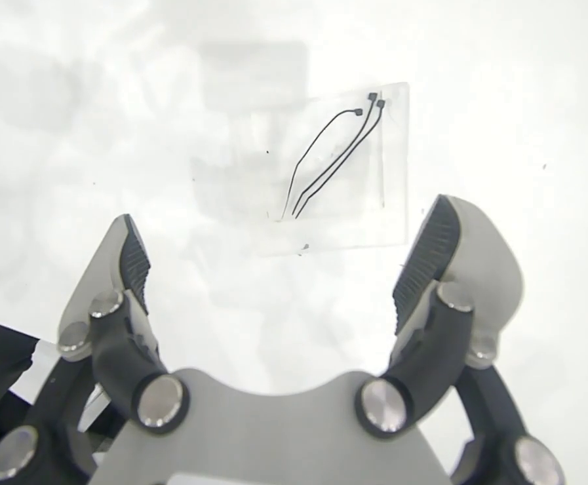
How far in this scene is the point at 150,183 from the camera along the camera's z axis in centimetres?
20.5

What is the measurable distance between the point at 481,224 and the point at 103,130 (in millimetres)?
223

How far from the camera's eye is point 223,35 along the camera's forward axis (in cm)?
15.6

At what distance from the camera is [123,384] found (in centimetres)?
7.0

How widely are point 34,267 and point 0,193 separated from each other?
2.74 inches

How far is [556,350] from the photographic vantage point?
10.92 inches

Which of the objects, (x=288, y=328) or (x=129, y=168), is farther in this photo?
(x=288, y=328)

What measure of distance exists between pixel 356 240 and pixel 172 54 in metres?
0.181

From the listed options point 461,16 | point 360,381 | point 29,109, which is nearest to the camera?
point 360,381

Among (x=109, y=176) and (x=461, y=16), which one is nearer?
(x=461, y=16)

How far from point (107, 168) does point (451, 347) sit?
0.746 feet

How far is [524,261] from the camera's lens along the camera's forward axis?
23.4 cm

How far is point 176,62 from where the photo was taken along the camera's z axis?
0.164 meters

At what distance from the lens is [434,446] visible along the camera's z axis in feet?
1.132

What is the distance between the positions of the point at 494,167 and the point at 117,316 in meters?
0.228

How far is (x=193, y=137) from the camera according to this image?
18.8 cm

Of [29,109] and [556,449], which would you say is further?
[556,449]

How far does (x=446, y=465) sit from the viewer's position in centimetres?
36.0

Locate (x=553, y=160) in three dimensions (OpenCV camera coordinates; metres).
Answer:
(0.168, -0.055, 0.195)

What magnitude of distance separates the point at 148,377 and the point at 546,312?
0.299 metres

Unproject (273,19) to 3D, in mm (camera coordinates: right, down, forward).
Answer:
(-12, -133, 153)

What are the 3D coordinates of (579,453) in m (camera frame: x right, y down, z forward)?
(0.278, 0.201, 0.343)

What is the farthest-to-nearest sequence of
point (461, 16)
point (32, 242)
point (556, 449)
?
point (556, 449) > point (32, 242) > point (461, 16)
